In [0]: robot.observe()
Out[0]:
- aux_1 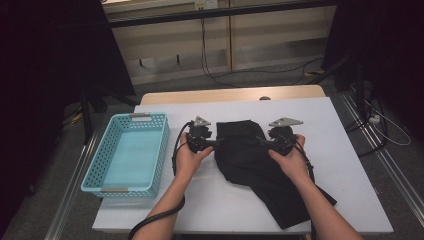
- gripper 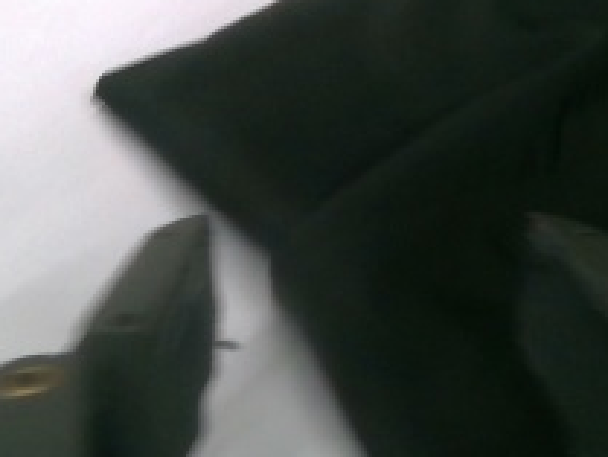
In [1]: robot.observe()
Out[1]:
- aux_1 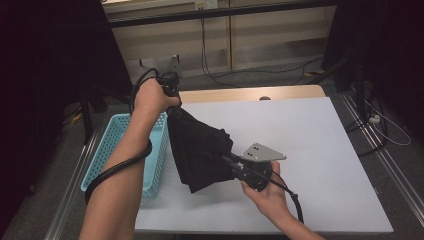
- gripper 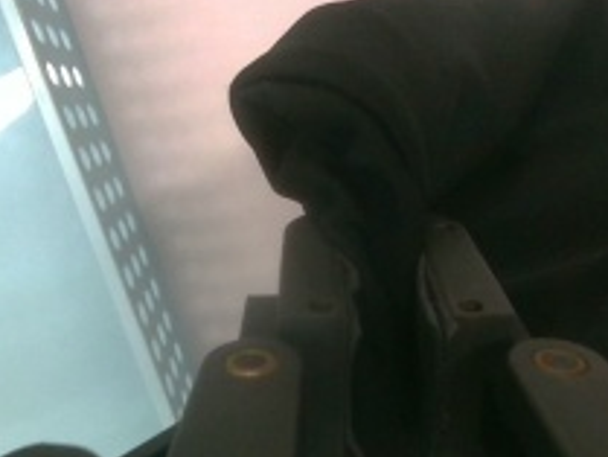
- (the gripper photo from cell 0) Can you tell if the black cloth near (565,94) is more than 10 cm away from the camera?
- Yes.
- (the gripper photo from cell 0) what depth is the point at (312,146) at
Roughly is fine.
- About 16 cm from the camera.
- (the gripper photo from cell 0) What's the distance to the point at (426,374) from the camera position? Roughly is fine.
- Its depth is about 12 cm.
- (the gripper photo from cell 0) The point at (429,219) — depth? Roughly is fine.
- About 15 cm from the camera.
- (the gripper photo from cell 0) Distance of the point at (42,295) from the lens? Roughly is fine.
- It's 14 cm away.
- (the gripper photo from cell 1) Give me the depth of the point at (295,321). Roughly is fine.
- About 8 cm.
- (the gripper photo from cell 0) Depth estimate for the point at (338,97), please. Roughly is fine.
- 17 cm.
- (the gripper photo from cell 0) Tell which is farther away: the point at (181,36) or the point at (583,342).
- It's the point at (181,36).
